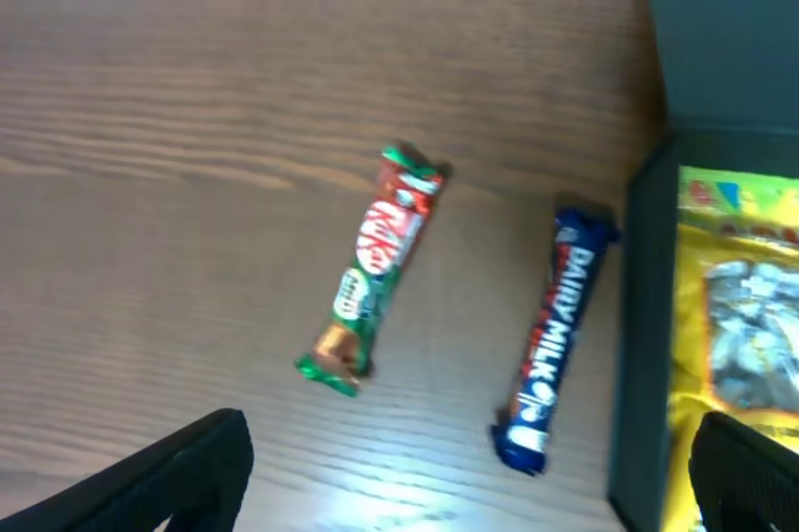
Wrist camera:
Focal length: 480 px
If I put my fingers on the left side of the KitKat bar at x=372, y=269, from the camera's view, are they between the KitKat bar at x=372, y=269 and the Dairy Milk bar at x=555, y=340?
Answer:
no
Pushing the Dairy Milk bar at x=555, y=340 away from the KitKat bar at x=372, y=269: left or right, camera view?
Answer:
right
